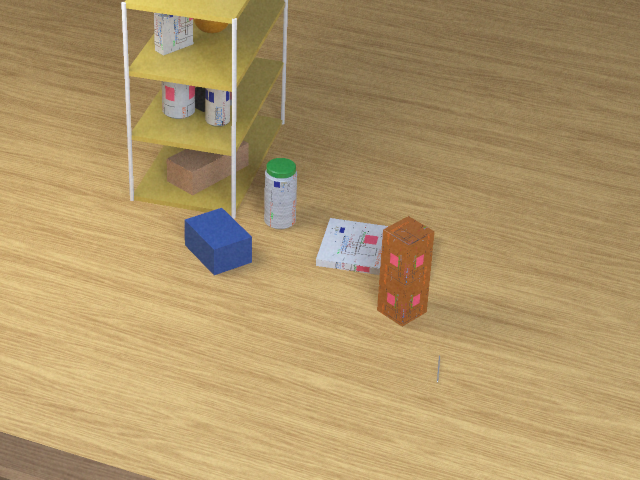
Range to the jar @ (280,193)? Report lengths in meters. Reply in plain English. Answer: The range from the camera to the jar @ (280,193) is 3.20 m.
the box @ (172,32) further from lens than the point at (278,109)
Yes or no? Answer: no
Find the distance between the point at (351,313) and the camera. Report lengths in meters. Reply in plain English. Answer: From where the picture was taken, the point at (351,313) is about 3.03 m away.
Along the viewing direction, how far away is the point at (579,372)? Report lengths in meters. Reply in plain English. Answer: In camera coordinates, the point at (579,372) has a depth of 2.91 m.
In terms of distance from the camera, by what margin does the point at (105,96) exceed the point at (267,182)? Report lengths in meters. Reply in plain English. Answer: From the viewpoint, the point at (105,96) is farther than the point at (267,182) by approximately 0.50 m.
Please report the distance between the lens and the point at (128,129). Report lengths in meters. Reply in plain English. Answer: The point at (128,129) is at a depth of 3.23 m.
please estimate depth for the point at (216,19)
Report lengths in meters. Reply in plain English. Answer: The depth of the point at (216,19) is 3.03 m.
